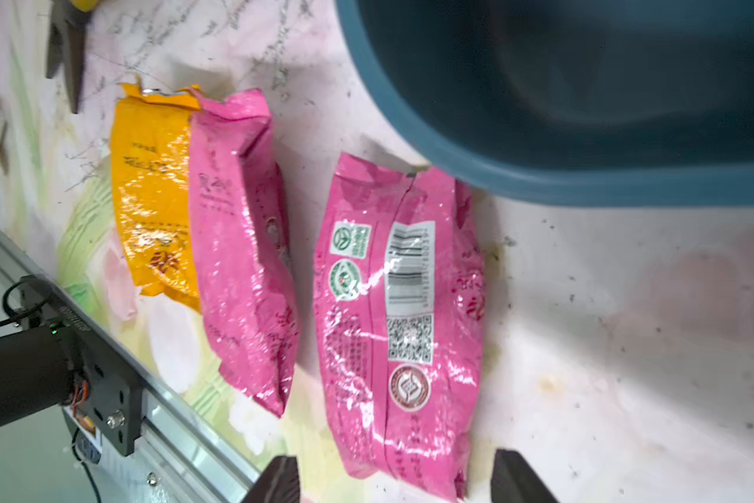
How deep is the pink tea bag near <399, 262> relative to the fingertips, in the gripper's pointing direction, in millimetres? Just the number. 55
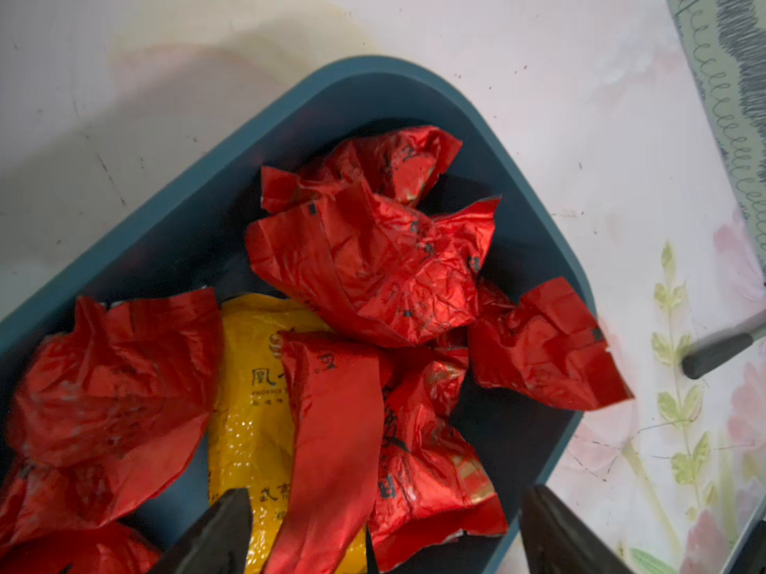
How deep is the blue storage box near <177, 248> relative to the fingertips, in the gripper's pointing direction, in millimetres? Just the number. 48
